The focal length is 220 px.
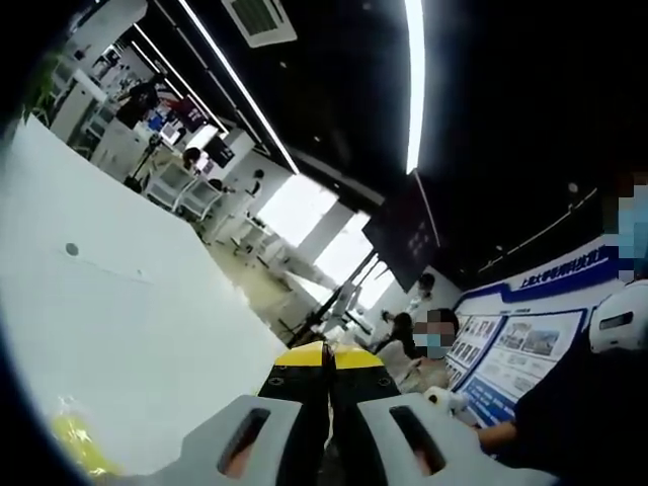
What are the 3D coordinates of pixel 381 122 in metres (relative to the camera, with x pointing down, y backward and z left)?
(-1.609, -2.470, -0.714)

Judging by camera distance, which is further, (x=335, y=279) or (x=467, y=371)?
(x=335, y=279)

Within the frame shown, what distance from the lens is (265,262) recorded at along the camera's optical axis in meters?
5.196

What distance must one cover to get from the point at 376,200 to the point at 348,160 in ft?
3.202

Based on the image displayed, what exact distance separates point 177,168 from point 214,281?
184.2 cm

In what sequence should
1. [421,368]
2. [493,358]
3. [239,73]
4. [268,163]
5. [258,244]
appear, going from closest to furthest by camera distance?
[421,368] → [493,358] → [239,73] → [258,244] → [268,163]

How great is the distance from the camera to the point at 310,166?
16.616ft

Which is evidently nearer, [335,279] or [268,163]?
[335,279]

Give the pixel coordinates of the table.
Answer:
[132,314]

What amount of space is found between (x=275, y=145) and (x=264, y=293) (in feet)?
13.480

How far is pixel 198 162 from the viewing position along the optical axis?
2.953m

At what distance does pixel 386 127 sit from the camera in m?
2.504

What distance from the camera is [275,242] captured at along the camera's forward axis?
15.658 ft

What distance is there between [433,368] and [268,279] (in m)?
4.173

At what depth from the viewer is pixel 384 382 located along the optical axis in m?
0.064

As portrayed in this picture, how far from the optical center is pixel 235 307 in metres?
0.700

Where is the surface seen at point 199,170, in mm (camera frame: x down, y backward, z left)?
(-1167, -2881, 2061)

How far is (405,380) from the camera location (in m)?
0.795
